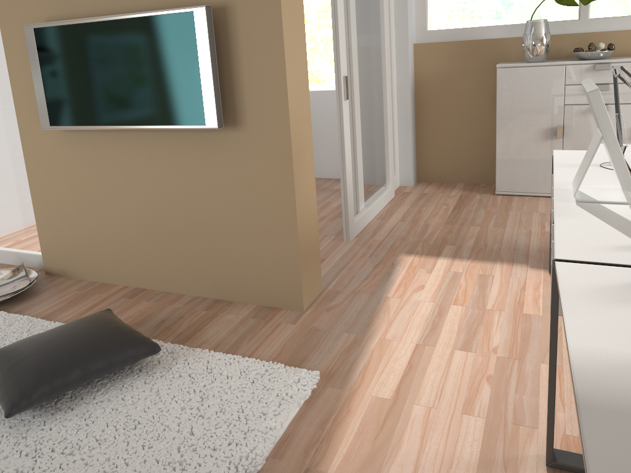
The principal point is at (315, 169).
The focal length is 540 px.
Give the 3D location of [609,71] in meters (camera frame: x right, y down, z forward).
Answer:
(2.21, -0.74, 4.08)

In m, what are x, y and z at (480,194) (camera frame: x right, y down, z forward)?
(1.42, 0.22, 4.66)

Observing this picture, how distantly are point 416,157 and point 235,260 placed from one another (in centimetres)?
277

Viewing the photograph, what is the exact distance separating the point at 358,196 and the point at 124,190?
1636mm

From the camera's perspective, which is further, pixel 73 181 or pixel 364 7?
pixel 364 7

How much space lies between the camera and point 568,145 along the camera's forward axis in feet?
14.1

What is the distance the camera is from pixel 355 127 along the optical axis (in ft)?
12.6

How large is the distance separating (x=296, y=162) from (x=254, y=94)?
0.39 m

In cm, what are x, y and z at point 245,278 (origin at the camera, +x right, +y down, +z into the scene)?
(-37, 58, 289)

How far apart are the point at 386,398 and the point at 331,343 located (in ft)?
1.49

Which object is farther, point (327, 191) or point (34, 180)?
point (327, 191)

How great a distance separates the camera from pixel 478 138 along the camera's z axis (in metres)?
4.94

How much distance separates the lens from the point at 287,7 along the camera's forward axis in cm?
252

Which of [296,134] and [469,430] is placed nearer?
[469,430]

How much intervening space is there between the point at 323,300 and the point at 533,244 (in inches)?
59.1

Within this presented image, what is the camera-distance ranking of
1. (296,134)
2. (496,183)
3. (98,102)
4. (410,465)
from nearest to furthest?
(410,465), (296,134), (98,102), (496,183)

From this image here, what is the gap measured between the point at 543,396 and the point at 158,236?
2080mm

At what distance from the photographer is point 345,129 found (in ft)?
11.8

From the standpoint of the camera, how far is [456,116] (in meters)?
4.97

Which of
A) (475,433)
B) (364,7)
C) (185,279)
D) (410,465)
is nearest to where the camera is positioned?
(410,465)

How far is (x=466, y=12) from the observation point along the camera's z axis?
15.9 ft

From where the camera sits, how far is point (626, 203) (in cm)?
196

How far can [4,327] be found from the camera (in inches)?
108
